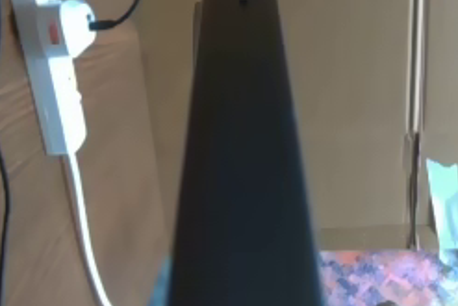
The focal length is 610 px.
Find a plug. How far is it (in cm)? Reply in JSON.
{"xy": [54, 32], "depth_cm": 54.5}
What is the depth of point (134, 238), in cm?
89.8
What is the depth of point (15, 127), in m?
0.546
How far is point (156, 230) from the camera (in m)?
1.022
